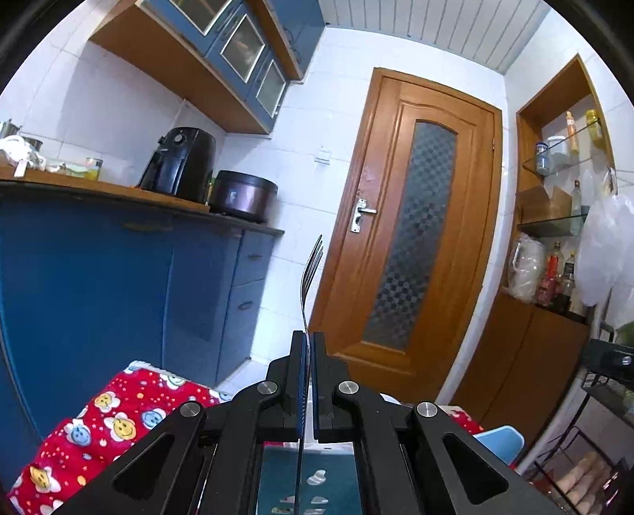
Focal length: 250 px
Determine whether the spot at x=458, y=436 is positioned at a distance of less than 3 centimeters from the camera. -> nope
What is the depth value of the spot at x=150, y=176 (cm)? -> Around 68.3 centimeters.
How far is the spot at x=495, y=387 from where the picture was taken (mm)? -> Estimated at 747 millimeters.
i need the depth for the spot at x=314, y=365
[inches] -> 3.7 inches.
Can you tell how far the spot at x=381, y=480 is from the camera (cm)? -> Approximately 4.0 centimeters.
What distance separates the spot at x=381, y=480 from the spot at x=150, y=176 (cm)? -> About 93.1 centimeters.
